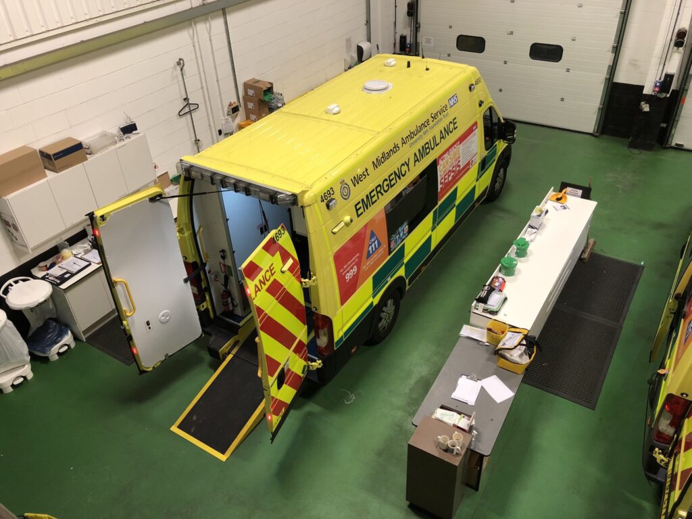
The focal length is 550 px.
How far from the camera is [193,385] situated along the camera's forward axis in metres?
5.73

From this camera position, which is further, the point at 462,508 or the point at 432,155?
the point at 432,155

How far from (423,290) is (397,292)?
0.87m

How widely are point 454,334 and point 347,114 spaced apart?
2.66 meters

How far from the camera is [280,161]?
486 centimetres

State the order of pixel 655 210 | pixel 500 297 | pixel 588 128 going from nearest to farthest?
1. pixel 500 297
2. pixel 655 210
3. pixel 588 128

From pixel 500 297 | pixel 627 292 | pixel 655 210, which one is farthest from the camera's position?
pixel 655 210

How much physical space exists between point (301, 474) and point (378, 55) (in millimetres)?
5188

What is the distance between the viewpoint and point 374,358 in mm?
5930

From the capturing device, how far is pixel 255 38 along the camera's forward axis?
7969 millimetres

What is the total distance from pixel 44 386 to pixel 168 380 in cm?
131

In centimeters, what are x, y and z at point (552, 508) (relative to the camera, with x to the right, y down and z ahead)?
(168, 203, 452)

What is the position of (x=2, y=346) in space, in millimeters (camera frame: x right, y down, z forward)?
(-3459, 874, 5578)

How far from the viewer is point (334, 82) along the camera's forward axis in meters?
6.47

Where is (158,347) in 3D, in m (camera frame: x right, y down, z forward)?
(-1.84, 0.86, 5.44)

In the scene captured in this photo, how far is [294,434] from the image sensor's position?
5.20 metres

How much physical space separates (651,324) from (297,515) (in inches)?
171

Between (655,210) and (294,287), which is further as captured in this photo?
(655,210)

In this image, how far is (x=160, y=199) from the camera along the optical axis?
16.2 ft

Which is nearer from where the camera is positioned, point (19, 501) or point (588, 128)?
point (19, 501)

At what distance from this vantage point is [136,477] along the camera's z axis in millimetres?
4902

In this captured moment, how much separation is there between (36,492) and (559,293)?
5.70m

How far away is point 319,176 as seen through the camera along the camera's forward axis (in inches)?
181
